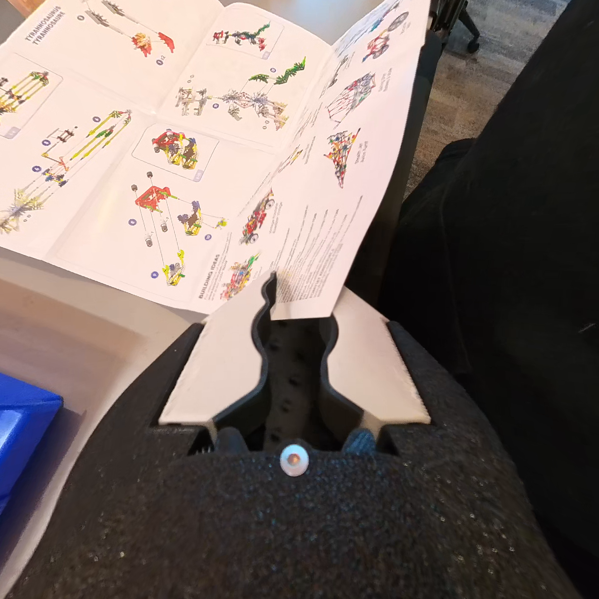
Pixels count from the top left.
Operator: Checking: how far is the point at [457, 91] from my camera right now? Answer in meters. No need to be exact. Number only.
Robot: 1.61
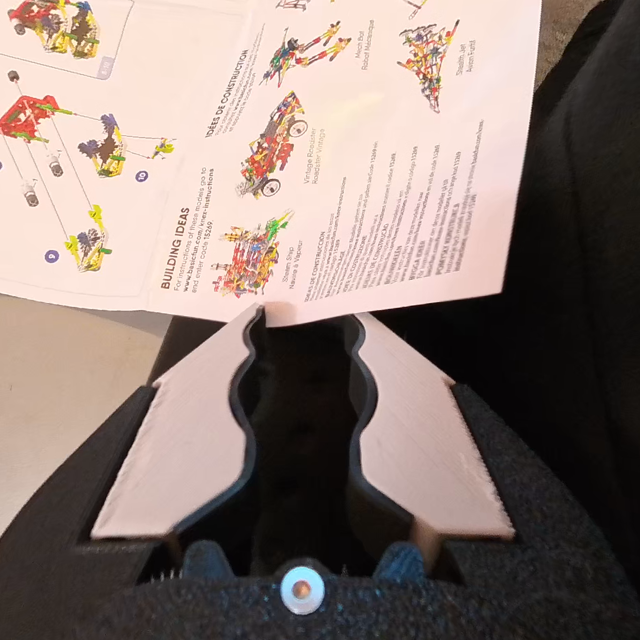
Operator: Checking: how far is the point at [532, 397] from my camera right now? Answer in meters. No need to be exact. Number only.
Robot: 0.14
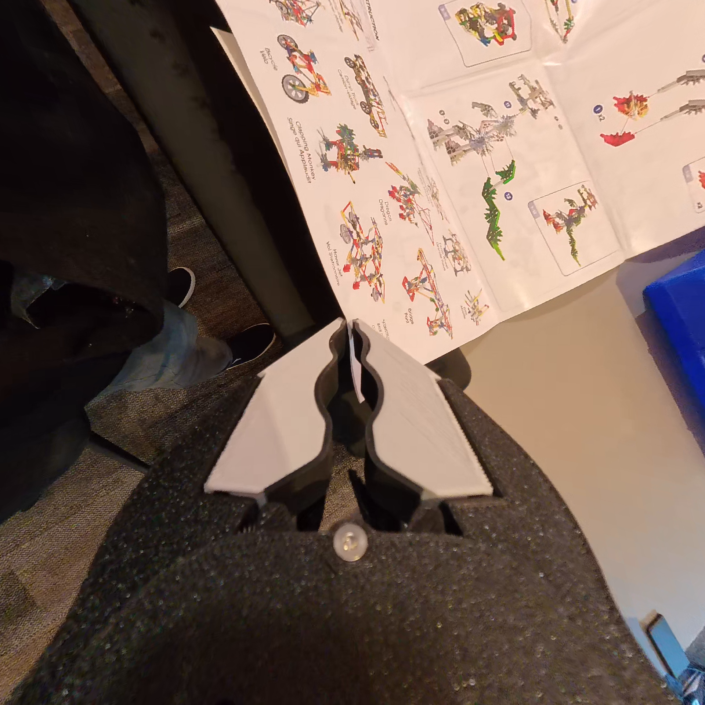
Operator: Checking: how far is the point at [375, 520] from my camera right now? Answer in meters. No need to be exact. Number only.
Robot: 0.20
